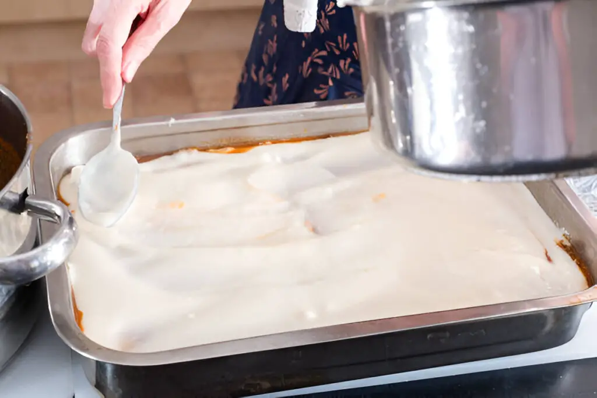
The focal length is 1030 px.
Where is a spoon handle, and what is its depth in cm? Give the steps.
Pixel: (117, 118)
Edges: (114, 144), (122, 81)
Apparent size = sqrt((122 - 114)^2 + (144 - 81)^2) = 64 px
True size ≈ 5.2 cm
Distance from the camera = focal length * true size / apparent size = 1030 * 5.2 / 64 = 83.7 cm
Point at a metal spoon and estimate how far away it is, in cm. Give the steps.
Pixel: (109, 179)
Edges: (101, 225), (123, 83)
Apparent size = sqrt((123 - 101)^2 + (225 - 83)^2) = 144 px
True size ≈ 12.0 cm
Distance from the camera = focal length * true size / apparent size = 1030 * 12.0 / 144 = 85.8 cm
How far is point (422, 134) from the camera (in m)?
0.57
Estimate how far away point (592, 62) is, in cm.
55.0
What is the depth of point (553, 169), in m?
0.56
